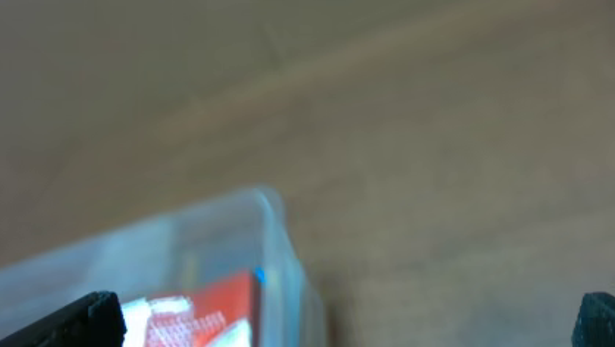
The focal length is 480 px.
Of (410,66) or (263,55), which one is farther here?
(263,55)

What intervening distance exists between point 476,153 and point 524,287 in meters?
0.127

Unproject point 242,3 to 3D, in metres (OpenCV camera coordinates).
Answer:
(-0.080, -0.212, 0.588)

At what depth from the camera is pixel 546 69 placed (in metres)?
0.420

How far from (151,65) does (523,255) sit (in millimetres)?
521

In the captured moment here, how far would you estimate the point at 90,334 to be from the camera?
0.090 m

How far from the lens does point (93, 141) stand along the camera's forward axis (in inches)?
26.87

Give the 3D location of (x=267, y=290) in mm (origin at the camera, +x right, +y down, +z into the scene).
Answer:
(-20, 60, 254)

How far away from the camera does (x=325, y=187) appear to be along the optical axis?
0.428 m

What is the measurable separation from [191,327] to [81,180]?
1.317ft

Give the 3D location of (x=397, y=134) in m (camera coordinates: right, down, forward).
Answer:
(0.084, -0.037, 0.440)

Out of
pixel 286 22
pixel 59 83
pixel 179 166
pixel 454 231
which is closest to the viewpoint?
pixel 454 231

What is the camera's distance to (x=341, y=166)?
439 millimetres

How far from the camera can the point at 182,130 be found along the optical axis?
607mm

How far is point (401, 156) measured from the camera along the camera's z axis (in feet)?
1.367

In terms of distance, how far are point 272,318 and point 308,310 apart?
7.3 centimetres

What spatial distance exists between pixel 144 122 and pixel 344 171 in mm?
351

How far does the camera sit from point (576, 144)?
349 millimetres

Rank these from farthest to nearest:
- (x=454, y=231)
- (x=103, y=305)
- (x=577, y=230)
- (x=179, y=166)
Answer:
(x=179, y=166), (x=454, y=231), (x=577, y=230), (x=103, y=305)

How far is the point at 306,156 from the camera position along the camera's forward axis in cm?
47.1

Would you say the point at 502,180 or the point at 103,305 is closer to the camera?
the point at 103,305

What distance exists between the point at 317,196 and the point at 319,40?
0.919 ft

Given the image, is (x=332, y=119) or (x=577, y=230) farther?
(x=332, y=119)
